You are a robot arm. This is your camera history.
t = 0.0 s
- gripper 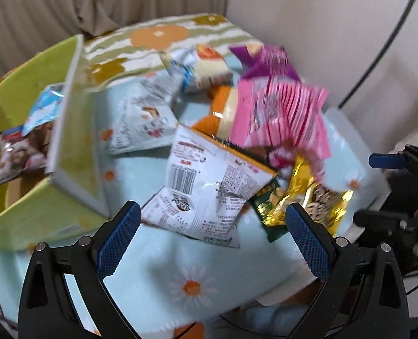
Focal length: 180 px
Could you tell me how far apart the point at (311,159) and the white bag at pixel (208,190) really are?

121 mm

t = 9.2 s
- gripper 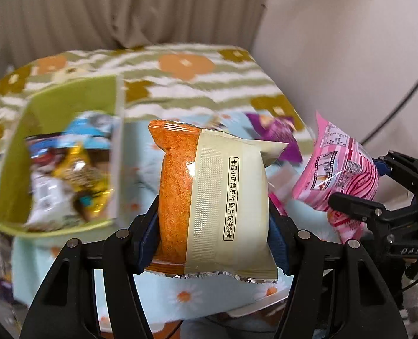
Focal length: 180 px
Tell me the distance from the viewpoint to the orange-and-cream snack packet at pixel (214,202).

88 mm

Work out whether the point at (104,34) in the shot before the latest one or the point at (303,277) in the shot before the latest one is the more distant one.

the point at (104,34) in the shot before the latest one

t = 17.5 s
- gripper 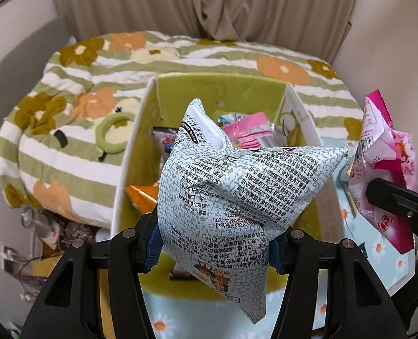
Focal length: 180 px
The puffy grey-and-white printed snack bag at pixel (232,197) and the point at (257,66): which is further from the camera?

the point at (257,66)

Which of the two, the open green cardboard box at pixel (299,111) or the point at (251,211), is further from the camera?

the open green cardboard box at pixel (299,111)

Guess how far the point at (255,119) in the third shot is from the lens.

238 mm

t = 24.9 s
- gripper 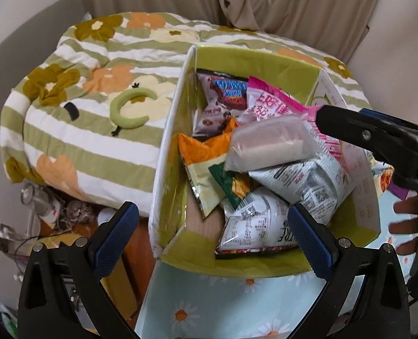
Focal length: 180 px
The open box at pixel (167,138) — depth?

163 mm

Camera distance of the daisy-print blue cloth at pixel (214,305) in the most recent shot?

204 mm

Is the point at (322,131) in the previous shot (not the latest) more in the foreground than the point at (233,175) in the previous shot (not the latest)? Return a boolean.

false

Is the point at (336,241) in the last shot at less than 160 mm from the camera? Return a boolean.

true

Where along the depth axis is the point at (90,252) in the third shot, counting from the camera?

64 mm

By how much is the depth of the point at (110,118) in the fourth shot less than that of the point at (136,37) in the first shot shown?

136 mm

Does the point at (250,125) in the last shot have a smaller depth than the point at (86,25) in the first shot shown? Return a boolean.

true

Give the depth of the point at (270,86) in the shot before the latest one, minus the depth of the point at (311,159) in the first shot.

115 mm

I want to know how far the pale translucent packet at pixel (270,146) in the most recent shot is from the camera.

163 mm

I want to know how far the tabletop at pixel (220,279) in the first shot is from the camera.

173 mm

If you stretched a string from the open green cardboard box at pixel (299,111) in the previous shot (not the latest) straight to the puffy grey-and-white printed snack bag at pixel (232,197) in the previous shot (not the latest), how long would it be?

269 mm

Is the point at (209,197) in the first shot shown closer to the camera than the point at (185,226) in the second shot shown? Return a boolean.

false

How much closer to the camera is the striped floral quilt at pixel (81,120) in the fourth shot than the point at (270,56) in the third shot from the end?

505 mm

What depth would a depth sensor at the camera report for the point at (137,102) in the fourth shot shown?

579 mm

